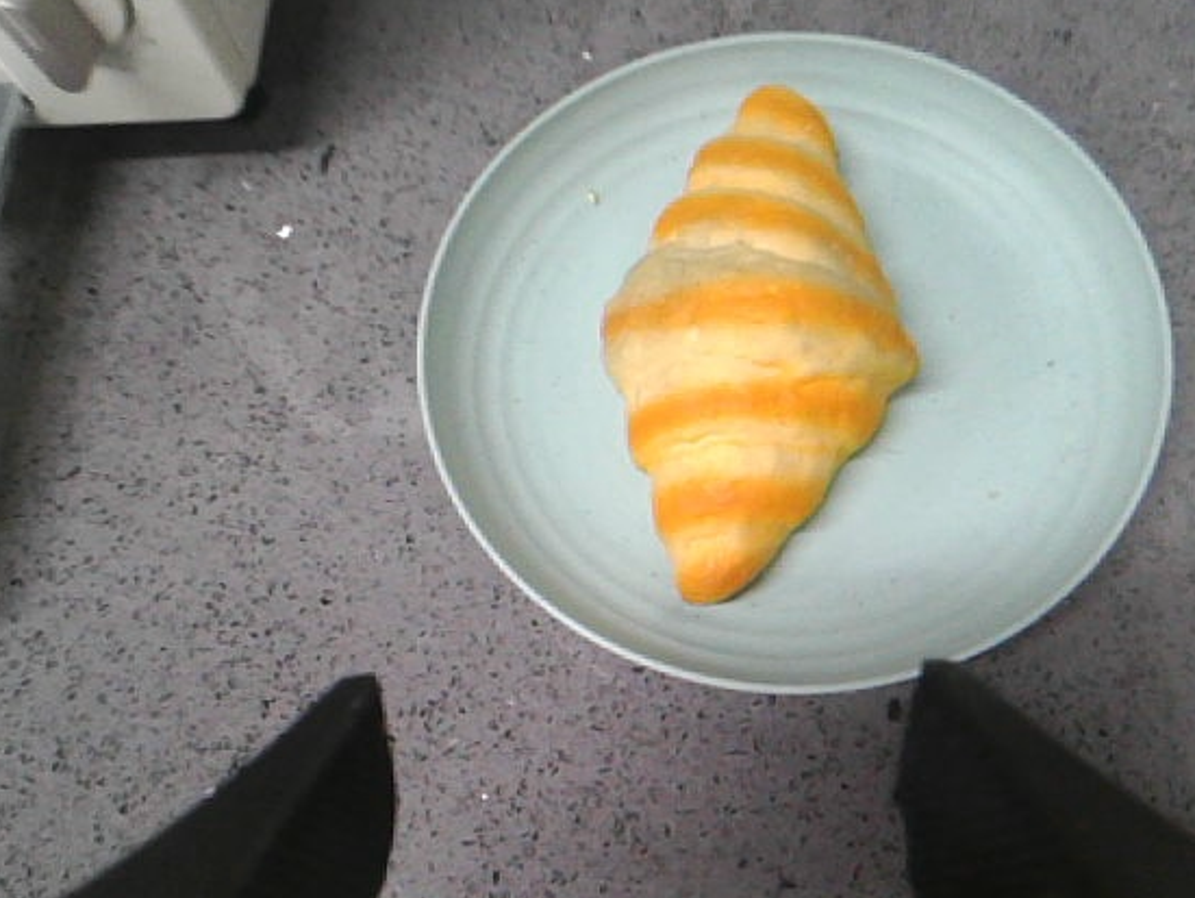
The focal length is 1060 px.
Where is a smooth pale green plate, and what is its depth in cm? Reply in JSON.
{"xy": [1002, 475], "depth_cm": 29.4}
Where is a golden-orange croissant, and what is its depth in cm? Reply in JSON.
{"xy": [761, 351], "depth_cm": 26.5}
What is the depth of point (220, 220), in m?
0.350
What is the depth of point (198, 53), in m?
0.308
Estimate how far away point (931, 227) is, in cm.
32.5
